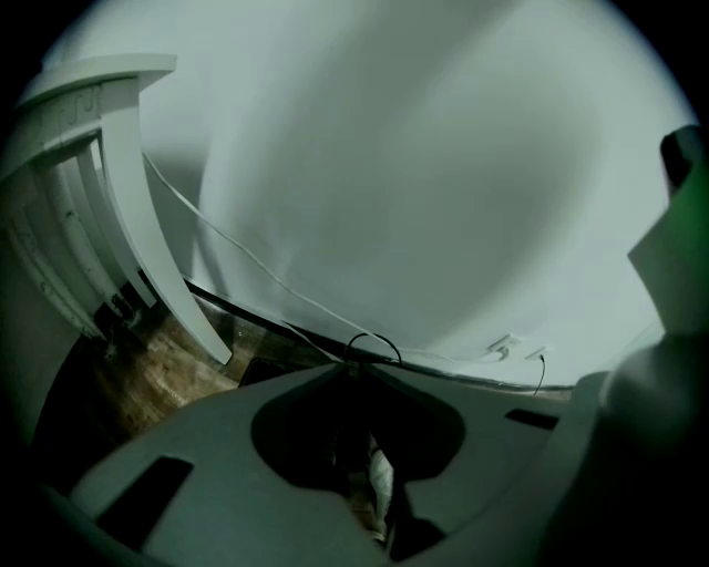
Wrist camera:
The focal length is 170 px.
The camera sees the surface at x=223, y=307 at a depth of 23.4 inches.
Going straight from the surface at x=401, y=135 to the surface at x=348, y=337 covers 20.8 inches.
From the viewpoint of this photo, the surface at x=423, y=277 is 13.0 inches away.
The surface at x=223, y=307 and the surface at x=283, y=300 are 14.1 inches apart.
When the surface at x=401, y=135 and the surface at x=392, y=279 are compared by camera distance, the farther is the surface at x=392, y=279.
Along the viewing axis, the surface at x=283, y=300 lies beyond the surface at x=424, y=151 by 11.5 inches.
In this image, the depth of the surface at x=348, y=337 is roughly 21.2 inches.
